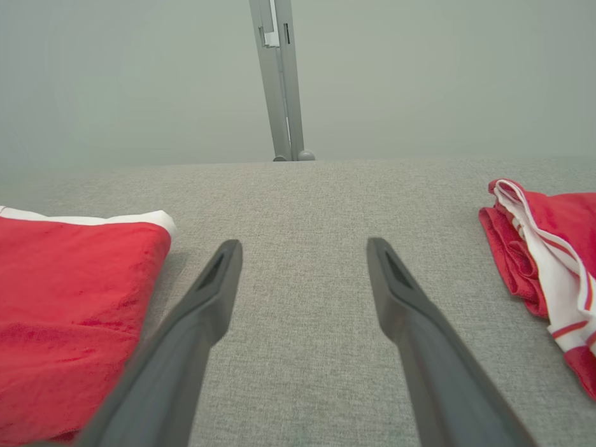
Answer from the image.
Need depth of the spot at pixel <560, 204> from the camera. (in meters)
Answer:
~0.241 m.
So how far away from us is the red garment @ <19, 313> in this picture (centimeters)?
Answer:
~17.9 cm.
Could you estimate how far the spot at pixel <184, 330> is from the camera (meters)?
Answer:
~0.074 m.
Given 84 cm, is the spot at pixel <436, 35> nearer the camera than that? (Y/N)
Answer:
Y.
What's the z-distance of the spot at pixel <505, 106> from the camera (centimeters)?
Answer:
~58.6 cm.
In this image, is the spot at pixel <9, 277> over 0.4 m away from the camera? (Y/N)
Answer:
N.
